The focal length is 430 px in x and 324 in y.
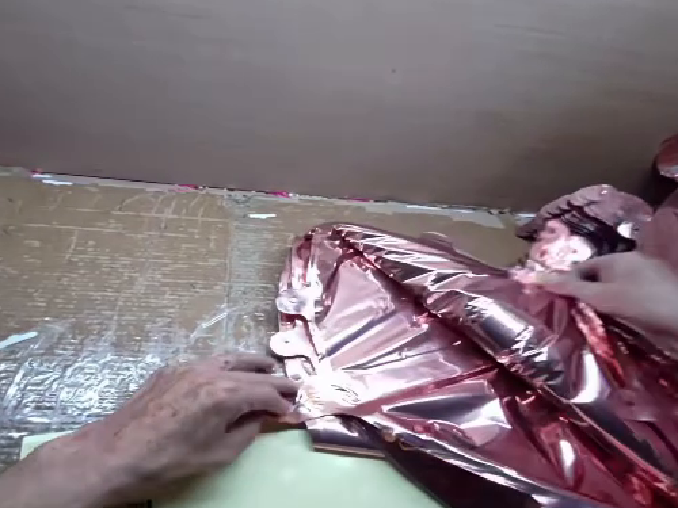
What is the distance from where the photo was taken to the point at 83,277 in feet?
1.168

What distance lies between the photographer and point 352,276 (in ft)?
1.373

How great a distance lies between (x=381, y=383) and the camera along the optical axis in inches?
13.04

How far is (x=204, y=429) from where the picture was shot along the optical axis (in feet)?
0.695

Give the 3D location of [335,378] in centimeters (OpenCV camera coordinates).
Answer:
(-0.4, 13.0, 32.5)

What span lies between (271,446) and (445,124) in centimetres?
50.4

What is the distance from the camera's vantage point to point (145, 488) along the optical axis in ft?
0.619

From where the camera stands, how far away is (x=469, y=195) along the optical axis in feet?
2.112

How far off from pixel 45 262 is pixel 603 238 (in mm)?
594

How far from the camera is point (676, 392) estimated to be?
350mm

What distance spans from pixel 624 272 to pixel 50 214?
0.528m

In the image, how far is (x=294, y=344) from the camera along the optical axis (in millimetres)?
341

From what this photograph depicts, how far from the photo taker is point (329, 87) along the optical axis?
0.507m

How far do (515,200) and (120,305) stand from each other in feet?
1.790

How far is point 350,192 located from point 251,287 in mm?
281

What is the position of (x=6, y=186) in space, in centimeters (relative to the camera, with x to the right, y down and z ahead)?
(-36.3, -9.9, 42.9)

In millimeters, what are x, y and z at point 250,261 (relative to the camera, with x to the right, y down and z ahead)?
(-94, 11, 435)
